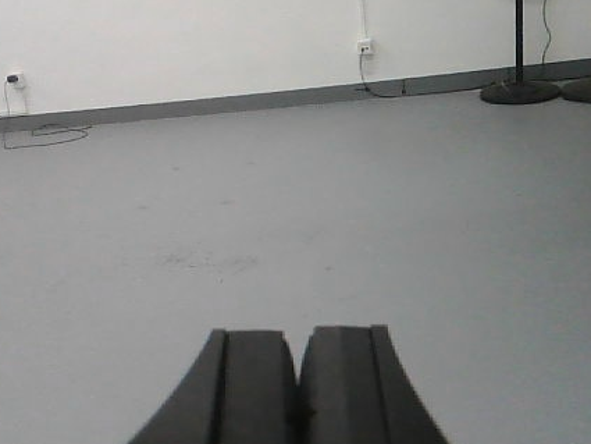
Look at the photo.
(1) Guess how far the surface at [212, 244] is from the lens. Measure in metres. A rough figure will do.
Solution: 2.33 m
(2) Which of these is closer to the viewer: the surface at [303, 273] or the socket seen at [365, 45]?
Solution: the surface at [303, 273]
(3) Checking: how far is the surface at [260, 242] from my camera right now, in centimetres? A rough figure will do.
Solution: 229 cm
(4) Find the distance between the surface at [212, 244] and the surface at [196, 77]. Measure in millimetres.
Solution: 1870 mm
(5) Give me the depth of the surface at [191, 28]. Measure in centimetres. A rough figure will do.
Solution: 383 cm
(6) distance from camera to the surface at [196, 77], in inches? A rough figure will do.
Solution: 155 in
